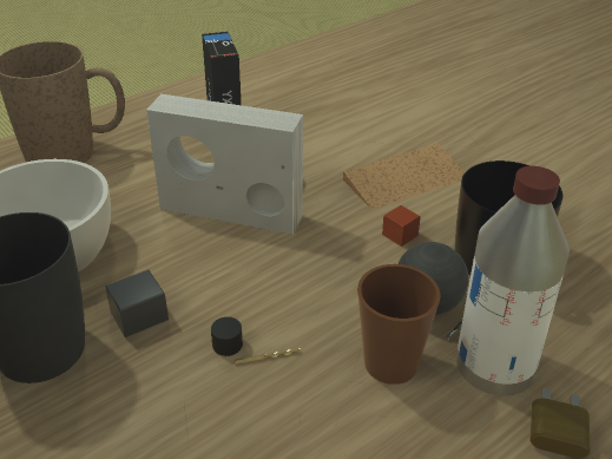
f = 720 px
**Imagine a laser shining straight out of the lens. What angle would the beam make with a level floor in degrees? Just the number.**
39

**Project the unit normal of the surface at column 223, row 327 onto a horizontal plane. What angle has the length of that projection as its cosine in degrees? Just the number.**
90

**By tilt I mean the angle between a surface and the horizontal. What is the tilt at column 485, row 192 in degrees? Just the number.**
88

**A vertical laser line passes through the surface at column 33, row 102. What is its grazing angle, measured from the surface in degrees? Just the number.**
2

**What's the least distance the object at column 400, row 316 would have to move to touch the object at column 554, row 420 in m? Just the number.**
0.09

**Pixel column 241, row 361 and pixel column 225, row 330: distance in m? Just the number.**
0.03

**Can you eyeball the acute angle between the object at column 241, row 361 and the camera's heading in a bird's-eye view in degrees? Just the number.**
75

